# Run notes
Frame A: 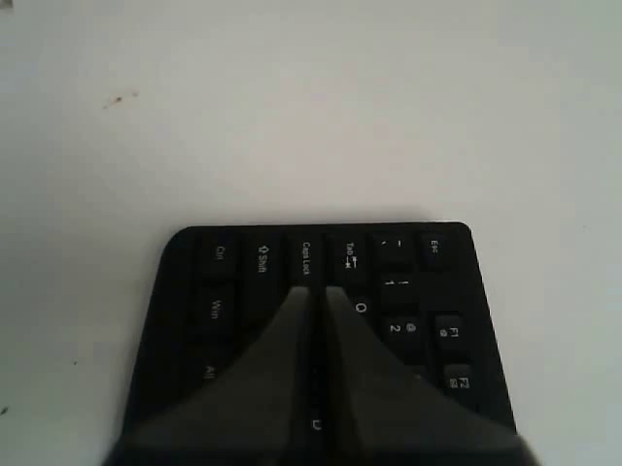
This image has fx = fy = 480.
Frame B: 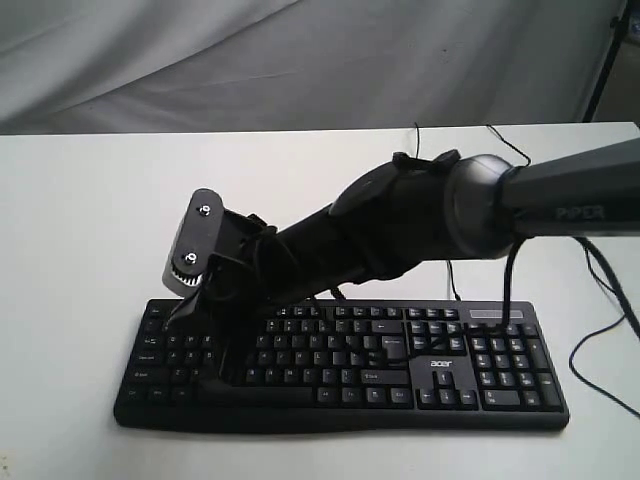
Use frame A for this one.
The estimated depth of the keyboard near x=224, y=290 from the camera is 194 mm.
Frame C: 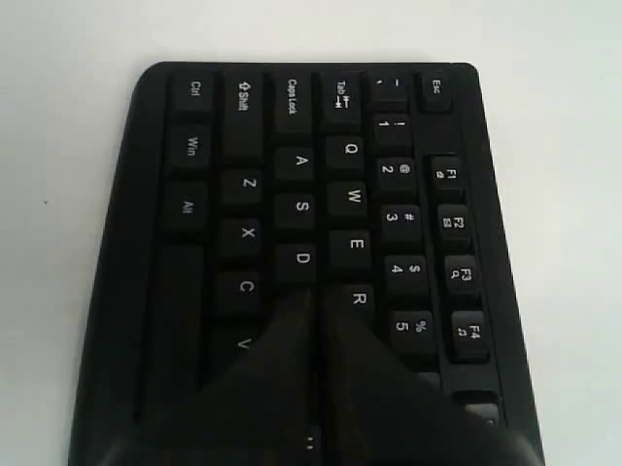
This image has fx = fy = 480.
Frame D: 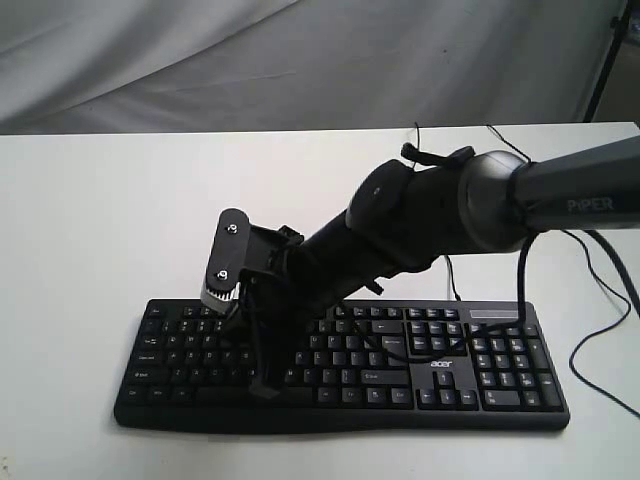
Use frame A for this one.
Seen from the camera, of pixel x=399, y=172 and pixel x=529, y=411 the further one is pixel x=399, y=172.
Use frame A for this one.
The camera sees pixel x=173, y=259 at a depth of 205 mm.
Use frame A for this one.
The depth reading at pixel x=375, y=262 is 204 mm.
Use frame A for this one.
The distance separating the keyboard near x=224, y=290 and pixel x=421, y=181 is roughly 119 mm.
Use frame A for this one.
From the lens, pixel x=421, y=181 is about 251 mm away.
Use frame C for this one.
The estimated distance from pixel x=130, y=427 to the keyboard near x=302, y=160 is 101 mm.
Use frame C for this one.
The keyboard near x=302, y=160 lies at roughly 173 mm from the camera.
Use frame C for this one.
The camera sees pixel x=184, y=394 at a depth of 145 mm.
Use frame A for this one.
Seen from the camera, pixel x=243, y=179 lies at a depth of 244 mm.
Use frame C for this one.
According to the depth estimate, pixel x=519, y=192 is 196 mm from the camera.
